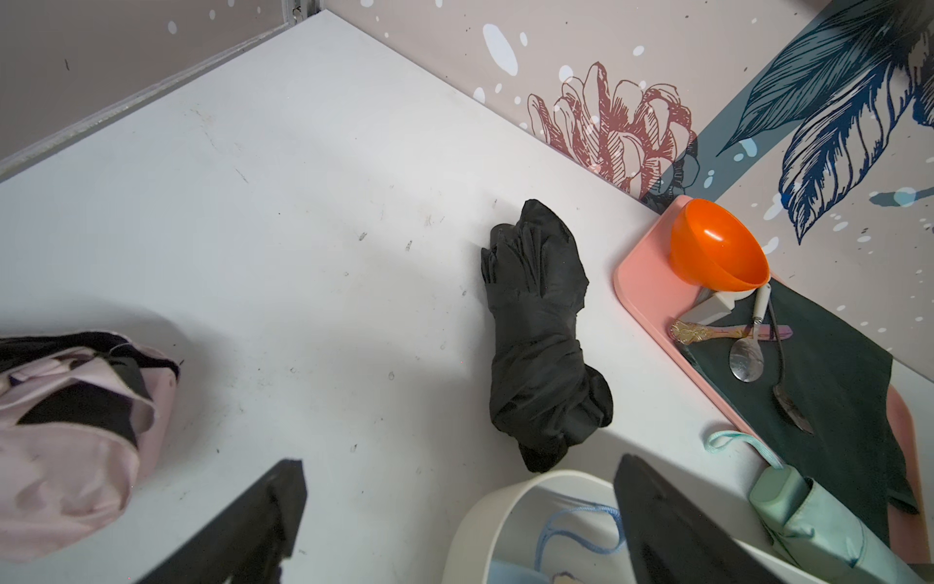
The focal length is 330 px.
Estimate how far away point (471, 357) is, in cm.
26.1
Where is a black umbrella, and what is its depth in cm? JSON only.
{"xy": [549, 394], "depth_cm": 20.6}
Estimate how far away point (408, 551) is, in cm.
19.1
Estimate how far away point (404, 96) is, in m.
0.392
